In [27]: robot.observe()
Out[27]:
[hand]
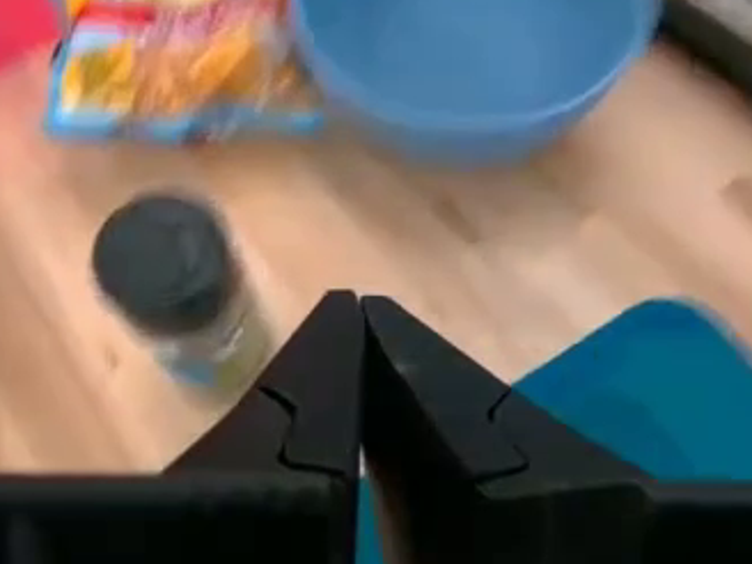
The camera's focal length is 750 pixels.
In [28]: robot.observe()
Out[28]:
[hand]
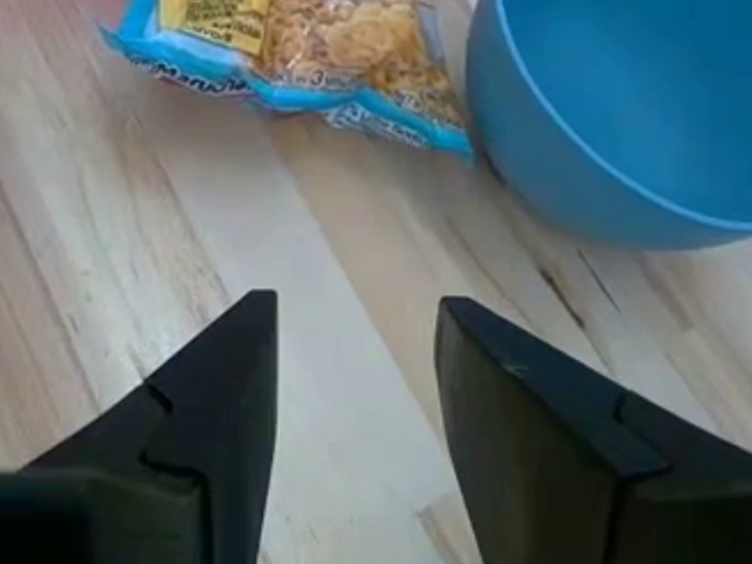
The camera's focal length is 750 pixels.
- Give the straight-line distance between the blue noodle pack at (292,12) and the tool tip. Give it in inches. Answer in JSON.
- {"value_in": 7.0}
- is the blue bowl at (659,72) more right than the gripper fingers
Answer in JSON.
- {"value": true}
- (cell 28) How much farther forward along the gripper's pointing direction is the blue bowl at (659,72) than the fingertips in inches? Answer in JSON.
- {"value_in": 9.5}
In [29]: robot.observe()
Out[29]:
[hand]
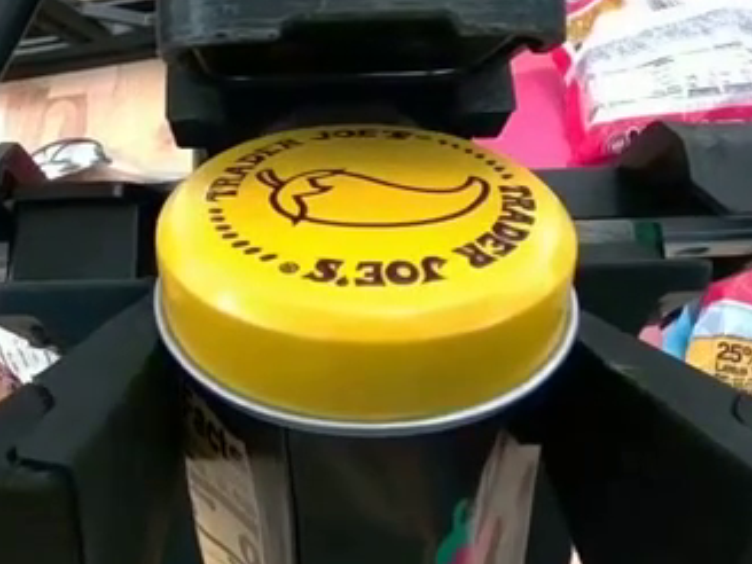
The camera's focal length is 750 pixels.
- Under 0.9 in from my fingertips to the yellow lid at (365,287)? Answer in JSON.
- {"value": false}
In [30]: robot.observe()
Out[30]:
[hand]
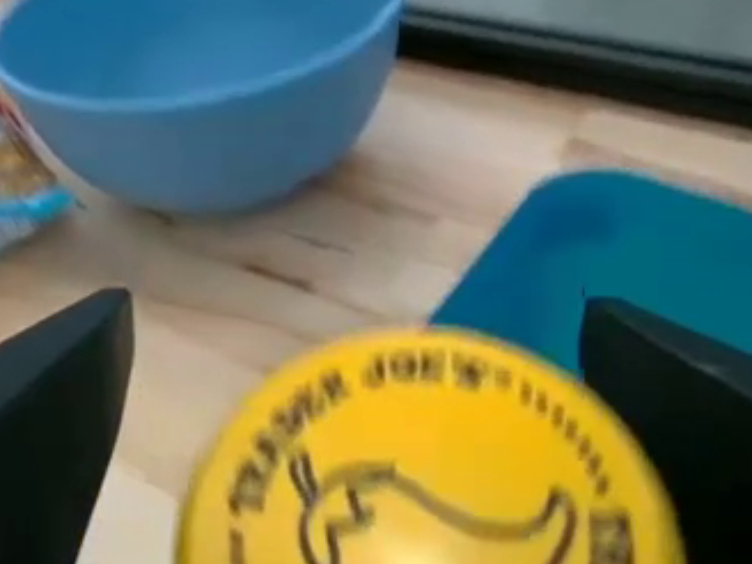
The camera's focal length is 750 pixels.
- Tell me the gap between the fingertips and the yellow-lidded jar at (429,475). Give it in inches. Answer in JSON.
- {"value_in": 1.5}
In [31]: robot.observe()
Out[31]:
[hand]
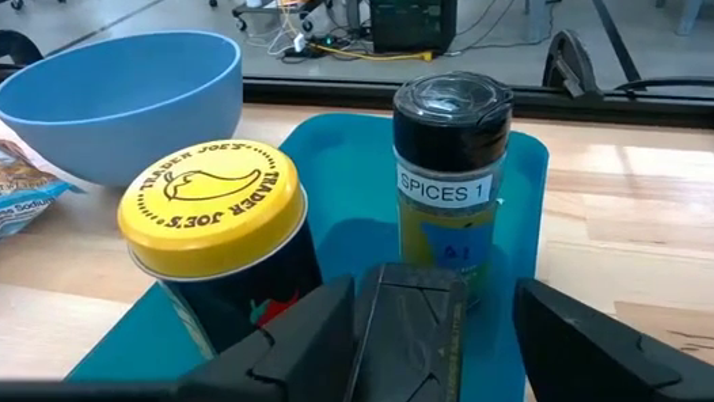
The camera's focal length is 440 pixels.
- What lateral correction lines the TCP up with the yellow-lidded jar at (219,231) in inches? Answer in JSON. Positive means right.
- {"right_in": -2.1}
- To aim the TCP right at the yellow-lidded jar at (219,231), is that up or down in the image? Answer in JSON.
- {"value": "up"}
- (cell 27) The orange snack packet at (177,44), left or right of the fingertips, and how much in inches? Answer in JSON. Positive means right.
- {"right_in": -2.6}
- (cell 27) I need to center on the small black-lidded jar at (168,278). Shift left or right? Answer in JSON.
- {"value": "left"}
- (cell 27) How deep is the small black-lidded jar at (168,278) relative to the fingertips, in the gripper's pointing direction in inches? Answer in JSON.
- {"value_in": 4.4}
